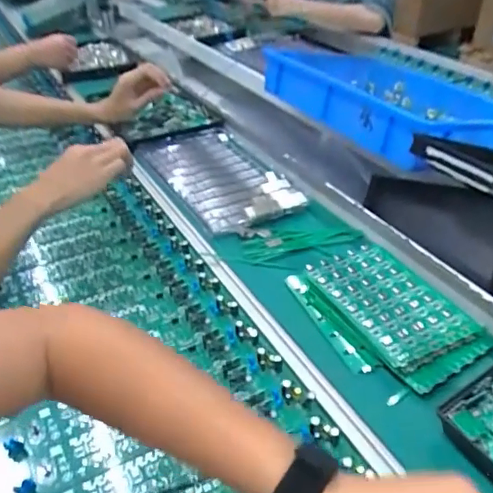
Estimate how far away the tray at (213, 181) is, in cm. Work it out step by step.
Opposite edges: (139, 149), (307, 202)
Actual size ≈ 29.0 cm
Size in pixels = √((307 − 139)² + (202 − 149)²) = 176 px
Focal length ≈ 520 px
Depth = focal length × actual size ÷ size in pixels = 520 × 29.0 ÷ 176 = 85.7 cm
